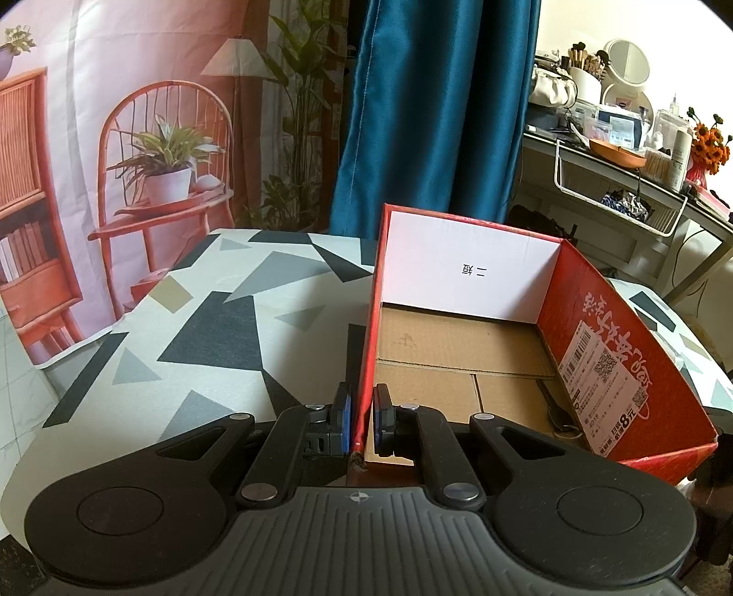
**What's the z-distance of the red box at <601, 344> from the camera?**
Roughly 267 mm.

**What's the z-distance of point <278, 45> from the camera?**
Roughly 830 mm.

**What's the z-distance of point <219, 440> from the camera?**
Roughly 78 mm.

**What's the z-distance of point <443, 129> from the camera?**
Roughly 499 mm.

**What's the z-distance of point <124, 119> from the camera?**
Roughly 587 mm.

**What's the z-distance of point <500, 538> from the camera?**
Roughly 46 mm.

